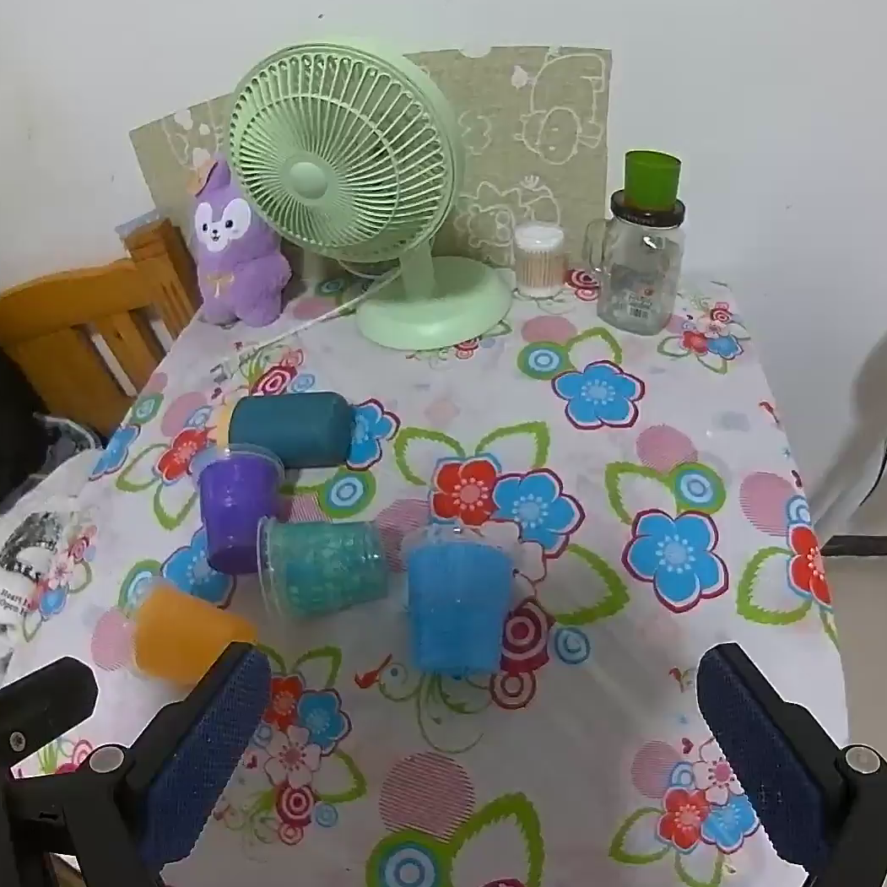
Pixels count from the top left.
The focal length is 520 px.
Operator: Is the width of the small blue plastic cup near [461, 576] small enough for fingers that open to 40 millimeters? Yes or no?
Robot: No.
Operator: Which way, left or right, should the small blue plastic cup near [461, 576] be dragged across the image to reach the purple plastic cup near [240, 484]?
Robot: left
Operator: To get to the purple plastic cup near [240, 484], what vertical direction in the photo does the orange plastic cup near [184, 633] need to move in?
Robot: up
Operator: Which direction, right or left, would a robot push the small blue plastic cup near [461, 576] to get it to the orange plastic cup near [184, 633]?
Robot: left
